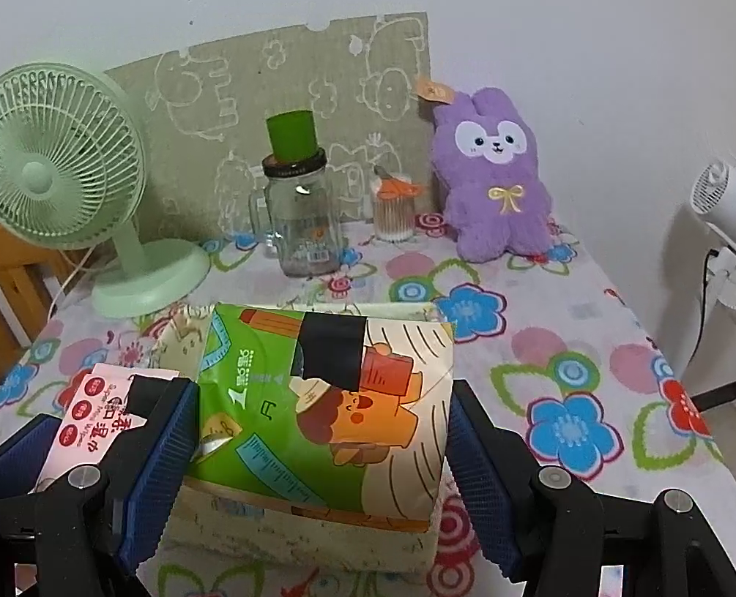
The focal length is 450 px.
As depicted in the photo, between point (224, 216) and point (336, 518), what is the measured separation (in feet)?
1.978

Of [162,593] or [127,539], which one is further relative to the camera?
[162,593]

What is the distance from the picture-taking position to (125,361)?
1.414ft

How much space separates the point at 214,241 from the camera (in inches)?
25.05

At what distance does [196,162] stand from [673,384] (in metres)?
0.635

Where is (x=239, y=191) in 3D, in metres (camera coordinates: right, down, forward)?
(-0.183, -0.154, 0.615)

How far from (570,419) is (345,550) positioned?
0.206 m

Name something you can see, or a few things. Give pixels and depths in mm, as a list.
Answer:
- flowered tablecloth (565, 402): 341 mm
- green desk fan (67, 182): 354 mm
- green lid (293, 137): 447 mm
- purple plush rabbit (496, 178): 493 mm
- small cotton-swab jar (393, 208): 551 mm

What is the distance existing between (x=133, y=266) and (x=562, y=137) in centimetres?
63.0

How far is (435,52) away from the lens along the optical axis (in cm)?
52.1

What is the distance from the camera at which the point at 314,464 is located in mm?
98

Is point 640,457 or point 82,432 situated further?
point 640,457

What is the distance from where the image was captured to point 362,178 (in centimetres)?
61.7

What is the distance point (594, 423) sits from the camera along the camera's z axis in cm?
31.9

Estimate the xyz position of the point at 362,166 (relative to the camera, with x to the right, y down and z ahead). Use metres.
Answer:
(-0.005, -0.183, 0.608)

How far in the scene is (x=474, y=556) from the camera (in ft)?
0.815

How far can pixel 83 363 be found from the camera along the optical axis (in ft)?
1.407

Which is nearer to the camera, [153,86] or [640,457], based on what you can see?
[640,457]
